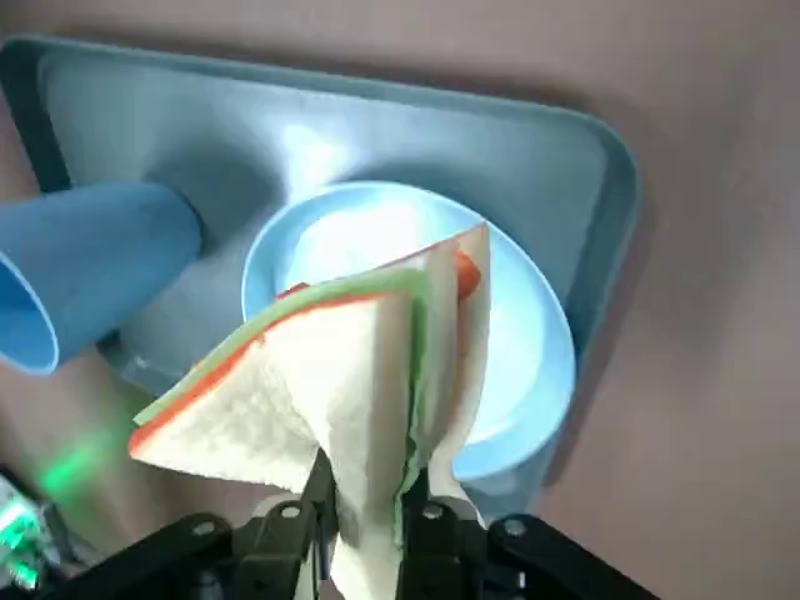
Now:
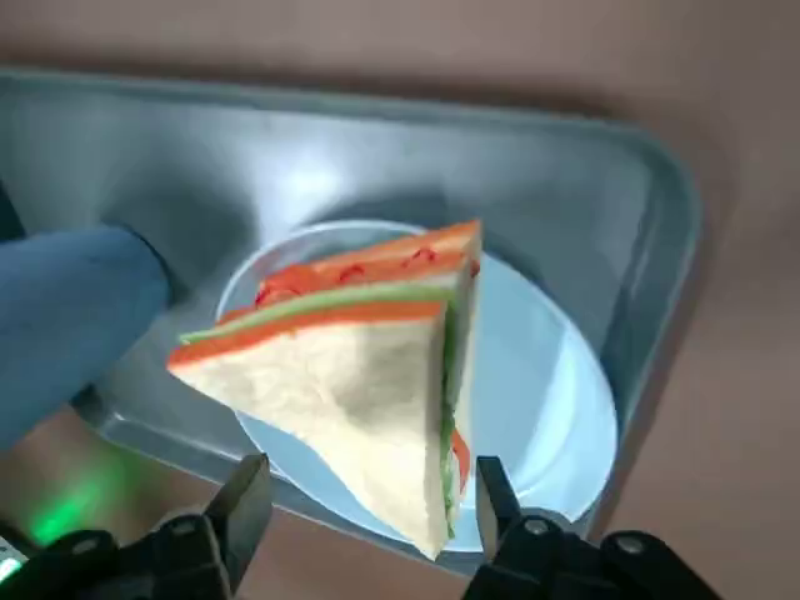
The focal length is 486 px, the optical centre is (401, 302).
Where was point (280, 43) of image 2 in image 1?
[314, 32]
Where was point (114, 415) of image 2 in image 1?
[134, 359]
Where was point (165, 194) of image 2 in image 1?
[203, 156]
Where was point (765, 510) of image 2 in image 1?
[694, 444]
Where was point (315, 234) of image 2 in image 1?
[335, 194]
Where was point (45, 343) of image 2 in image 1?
[104, 274]
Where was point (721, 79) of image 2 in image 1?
[664, 83]
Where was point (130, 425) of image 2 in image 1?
[148, 370]
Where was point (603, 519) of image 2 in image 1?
[564, 455]
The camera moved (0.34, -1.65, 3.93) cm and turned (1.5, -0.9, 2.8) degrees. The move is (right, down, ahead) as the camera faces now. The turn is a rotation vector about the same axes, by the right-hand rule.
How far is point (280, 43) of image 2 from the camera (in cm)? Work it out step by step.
Same point in image 1: (314, 32)
Lens distortion: small
Without the rotation = (314, 32) rotated by (-1.5, 0.9, -2.8) degrees = (310, 53)
Shift in x = 310 - 280 = 30 px
Pixels from centre = 310 - 401 = -91 px
Depth = (focal length * move right - pixels from centre * move ahead) / shift = (486 * 0.34 - (-91) * 3.93) / 30 = (165.24 - (-357.63)) / 30 = 522.87 / 30 = 17.4 cm
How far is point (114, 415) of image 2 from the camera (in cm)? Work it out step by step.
Same point in image 1: (134, 359)
Lens distortion: small
Without the rotation = (134, 359) rotated by (-1.5, 0.9, -2.8) degrees = (146, 384)
Shift in x = 146 - 114 = 32 px
Pixels from centre = 146 - 401 = -255 px
Depth = (focal length * move right - pixels from centre * move ahead) / shift = (486 * 0.34 - (-255) * 3.93) / 32 = (165.24 - (-1002.15)) / 32 = 1167.39 / 32 = 36.5 cm
